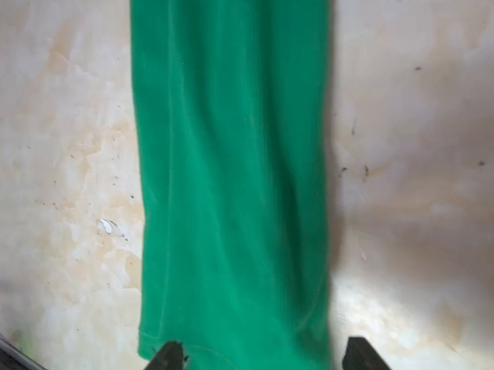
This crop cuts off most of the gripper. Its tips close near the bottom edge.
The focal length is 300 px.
finger-to-green cloth near <230, 36> gap: 0.135 meters
